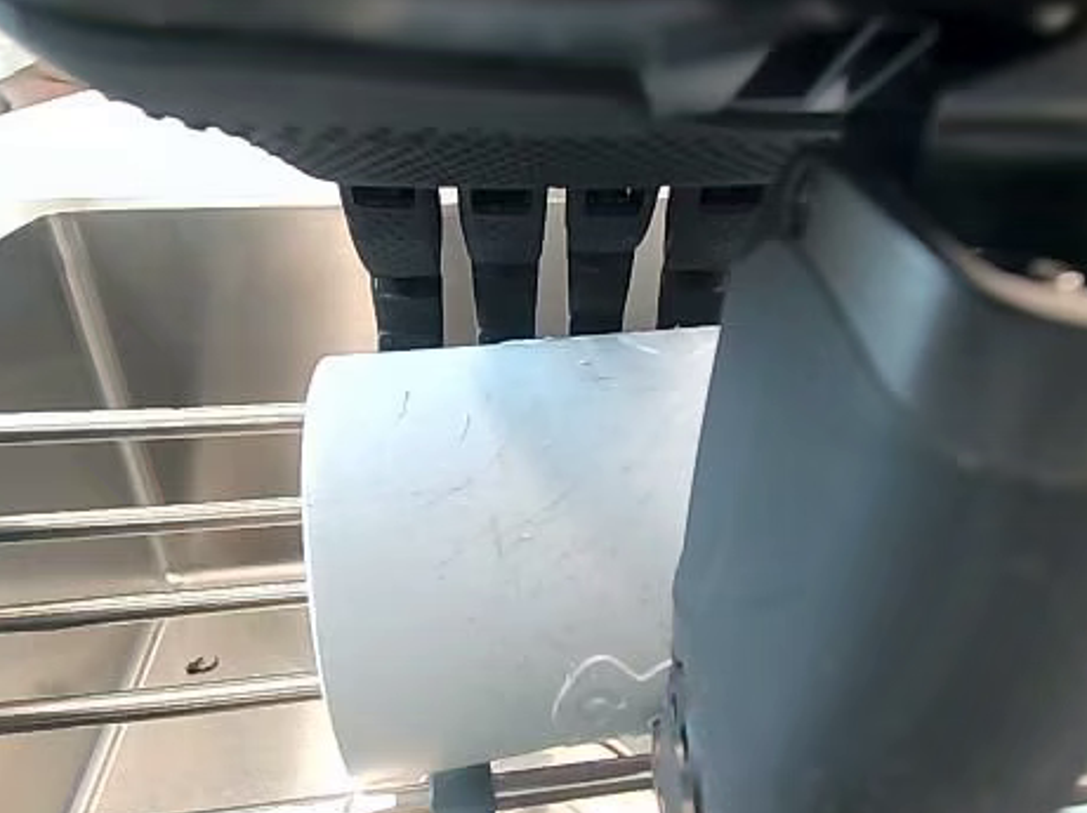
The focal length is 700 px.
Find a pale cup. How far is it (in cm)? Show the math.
Pixel: (505, 540)
Edges: (501, 344), (536, 750)
Size in pixels = √((536 − 501)² + (750 − 344)²) = 408 px
Actual size ≈ 5.5 cm
Depth = focal length × actual size ÷ size in pixels = 700 × 5.5 ÷ 408 = 9.4 cm
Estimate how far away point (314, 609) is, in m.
0.084
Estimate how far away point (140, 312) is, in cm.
30.6
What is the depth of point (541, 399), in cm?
9.6
